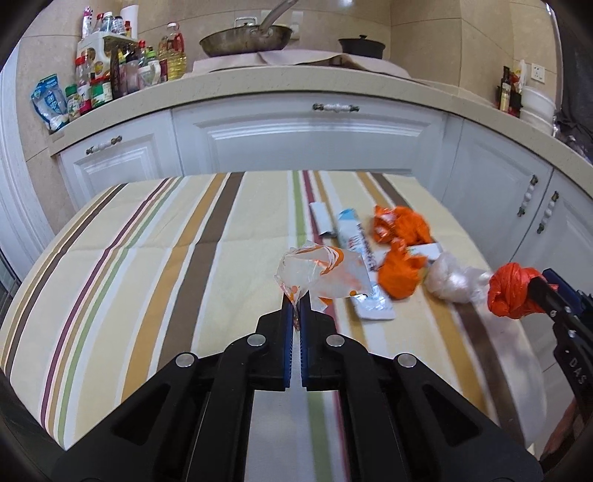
> Could you estimate how far the spot at pixel (182, 306) is from the camera? Answer in m. Format: JSON
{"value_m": 0.199}
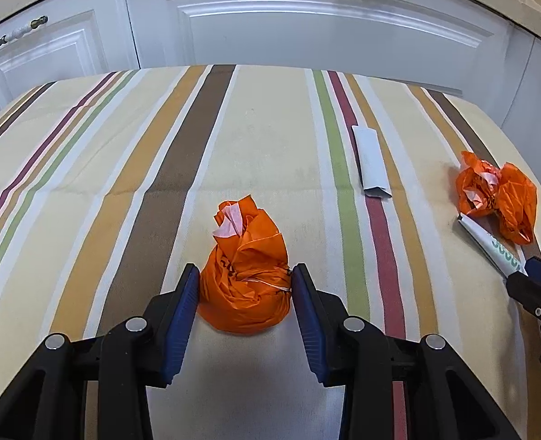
> Could you estimate how far the spot at pixel (37, 59) is from the camera? Answer in m. Format: JSON
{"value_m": 0.300}
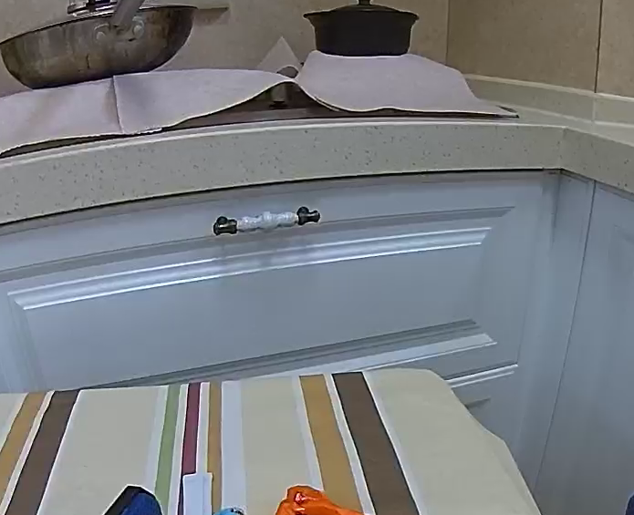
> Could you estimate how far the spot at pixel (442, 110) is from the camera? Answer in m. Format: JSON
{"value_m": 0.686}
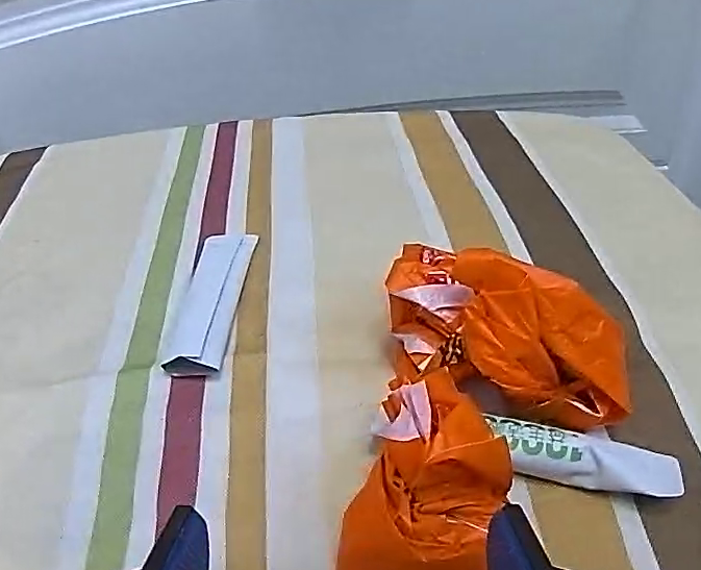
> Could you estimate how far the spot at pixel (19, 221) is from the camera? Answer in m. Format: JSON
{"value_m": 0.310}
